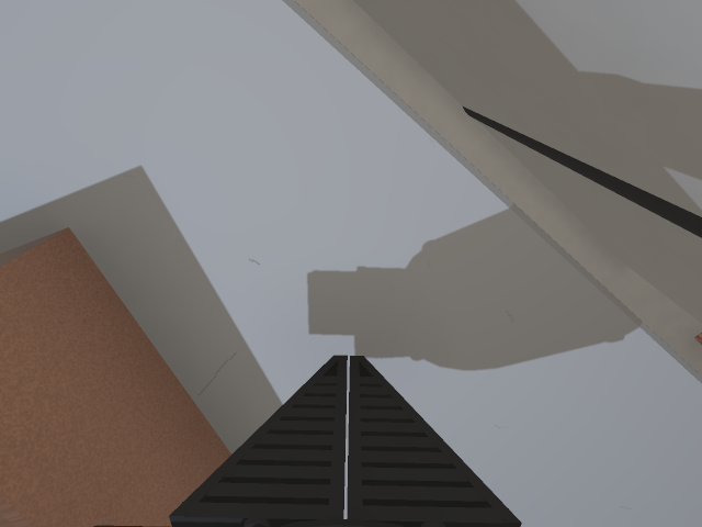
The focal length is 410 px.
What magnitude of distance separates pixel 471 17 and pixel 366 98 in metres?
0.241

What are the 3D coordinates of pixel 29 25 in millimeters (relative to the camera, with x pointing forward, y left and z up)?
(114, 89, 66)

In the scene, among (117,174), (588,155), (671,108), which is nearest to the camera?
(117,174)

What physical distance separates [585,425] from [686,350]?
4.492 ft

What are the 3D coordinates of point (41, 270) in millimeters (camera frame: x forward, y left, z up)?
(125, 94, -2)

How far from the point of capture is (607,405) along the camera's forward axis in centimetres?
17.3

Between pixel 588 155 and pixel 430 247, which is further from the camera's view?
pixel 588 155

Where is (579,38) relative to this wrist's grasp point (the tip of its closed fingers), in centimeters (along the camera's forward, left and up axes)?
(4.9, -11.0, 14.7)

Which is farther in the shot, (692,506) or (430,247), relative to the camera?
(692,506)

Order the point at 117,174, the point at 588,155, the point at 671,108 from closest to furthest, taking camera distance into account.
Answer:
1. the point at 117,174
2. the point at 671,108
3. the point at 588,155

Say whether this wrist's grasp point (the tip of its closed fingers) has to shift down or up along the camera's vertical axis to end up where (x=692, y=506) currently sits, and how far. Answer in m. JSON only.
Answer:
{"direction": "down", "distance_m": 0.079}

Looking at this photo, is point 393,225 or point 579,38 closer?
point 393,225

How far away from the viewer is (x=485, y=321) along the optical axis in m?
0.155

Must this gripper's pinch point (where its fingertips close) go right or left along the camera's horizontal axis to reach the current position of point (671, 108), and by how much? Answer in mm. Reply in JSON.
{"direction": "right", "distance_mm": 144}

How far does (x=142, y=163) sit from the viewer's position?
131mm

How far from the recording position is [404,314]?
0.507 ft

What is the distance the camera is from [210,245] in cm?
14.3

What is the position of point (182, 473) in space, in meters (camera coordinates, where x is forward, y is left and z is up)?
(0.156, 0.064, -0.080)

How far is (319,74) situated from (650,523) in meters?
0.261

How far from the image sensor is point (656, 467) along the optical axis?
0.189 metres

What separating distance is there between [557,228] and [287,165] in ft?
3.502

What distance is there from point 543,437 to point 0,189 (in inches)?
9.02

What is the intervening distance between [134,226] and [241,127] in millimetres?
52

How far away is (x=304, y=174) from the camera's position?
0.431ft

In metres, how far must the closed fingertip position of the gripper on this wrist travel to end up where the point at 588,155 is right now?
0.351

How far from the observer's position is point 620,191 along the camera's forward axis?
38.0cm

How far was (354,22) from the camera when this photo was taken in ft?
2.793
